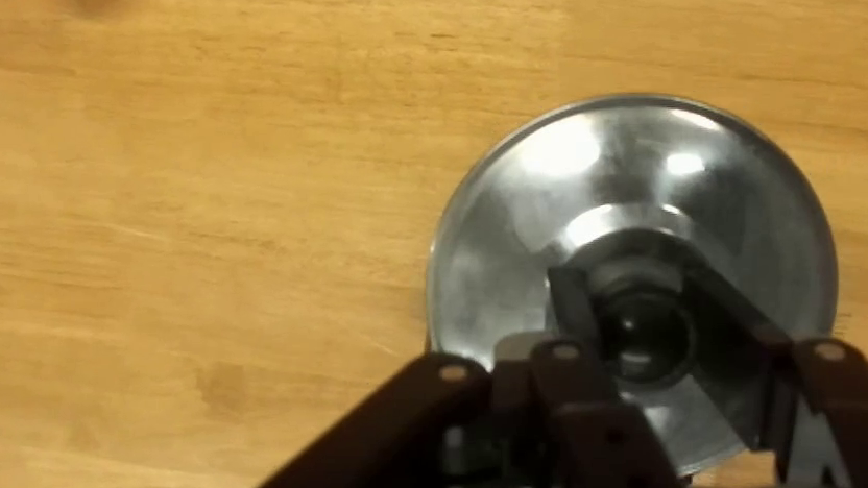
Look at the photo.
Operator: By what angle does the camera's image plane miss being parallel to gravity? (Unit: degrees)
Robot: 68
